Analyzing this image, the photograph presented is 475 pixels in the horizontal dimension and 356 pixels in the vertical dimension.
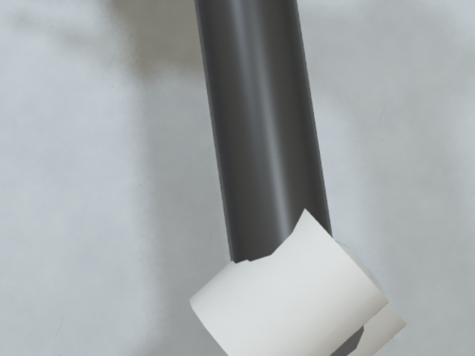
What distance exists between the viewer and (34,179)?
3.443 feet

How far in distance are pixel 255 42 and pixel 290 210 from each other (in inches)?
4.01

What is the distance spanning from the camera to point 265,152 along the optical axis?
2.230ft

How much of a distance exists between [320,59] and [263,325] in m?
0.436

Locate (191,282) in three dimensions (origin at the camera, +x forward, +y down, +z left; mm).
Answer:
(1052, 95, 42)

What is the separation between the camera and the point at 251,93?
684mm

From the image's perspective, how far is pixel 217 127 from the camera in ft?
2.292

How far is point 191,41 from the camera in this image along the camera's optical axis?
104.6cm

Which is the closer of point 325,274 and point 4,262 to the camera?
point 325,274

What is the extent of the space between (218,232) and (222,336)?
0.390 metres

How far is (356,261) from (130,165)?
22.0 centimetres

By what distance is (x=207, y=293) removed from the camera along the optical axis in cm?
68.5

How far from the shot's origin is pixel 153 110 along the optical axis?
1048 millimetres

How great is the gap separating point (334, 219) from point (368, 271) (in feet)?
0.198

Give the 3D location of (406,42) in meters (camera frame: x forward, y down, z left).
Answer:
(1.047, -0.122, -0.152)

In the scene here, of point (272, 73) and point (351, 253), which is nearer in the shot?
point (272, 73)

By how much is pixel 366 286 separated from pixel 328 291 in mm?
23

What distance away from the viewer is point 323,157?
1.049 m

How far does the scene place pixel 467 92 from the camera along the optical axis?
3.438ft

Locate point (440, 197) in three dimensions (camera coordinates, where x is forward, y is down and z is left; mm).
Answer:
(1050, 18, -184)

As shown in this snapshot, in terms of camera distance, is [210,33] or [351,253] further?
[351,253]
